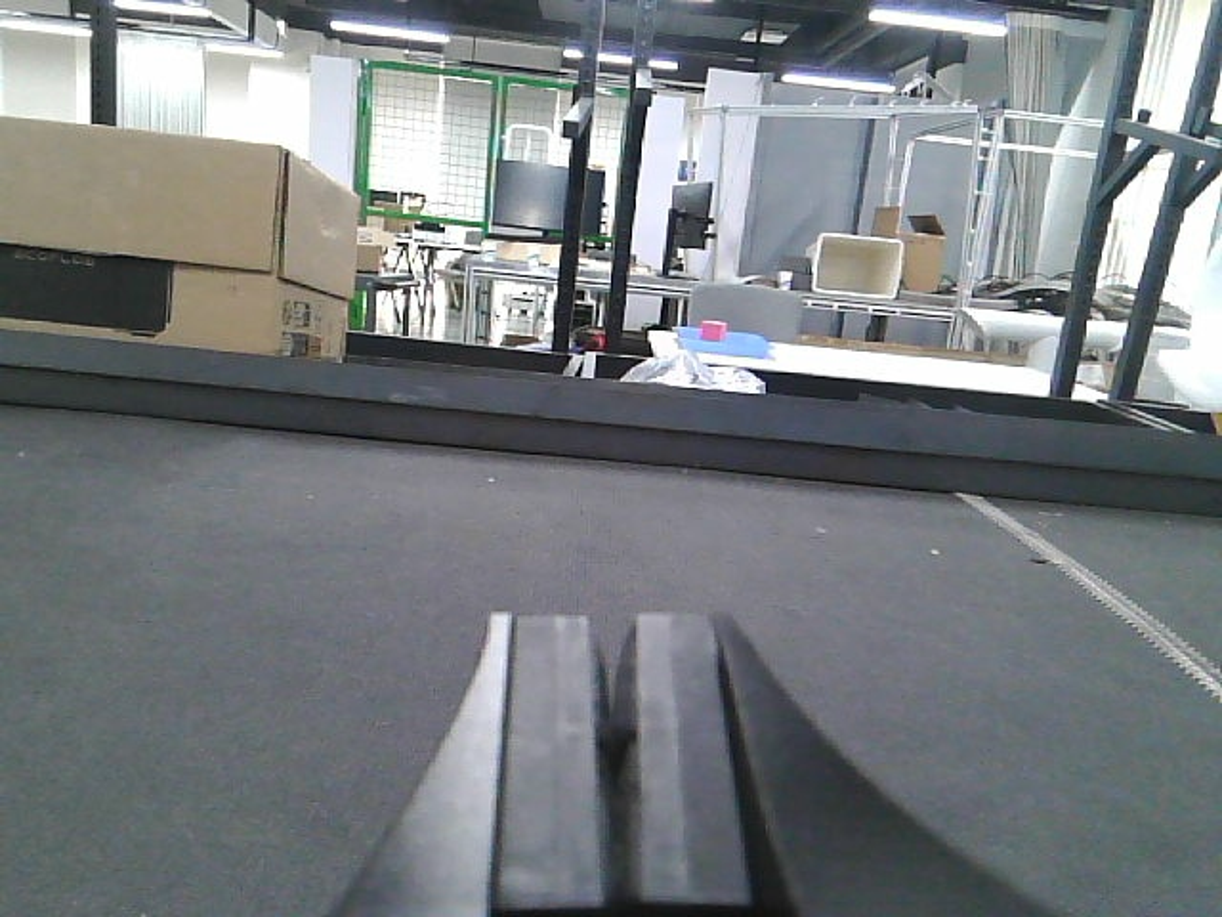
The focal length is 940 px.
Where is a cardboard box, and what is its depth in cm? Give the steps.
Pixel: (86, 190)
Edge pixels: (167, 261), (186, 138)
Apparent size = √((186 − 167)² + (261 − 138)²) = 124 px
Real size ≈ 12.4 cm
Distance from the camera = focal length × real size / apparent size = 940 × 12.4 / 124 = 94.0 cm
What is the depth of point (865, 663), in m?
0.568
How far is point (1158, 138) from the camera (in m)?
1.842
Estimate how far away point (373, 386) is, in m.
0.975
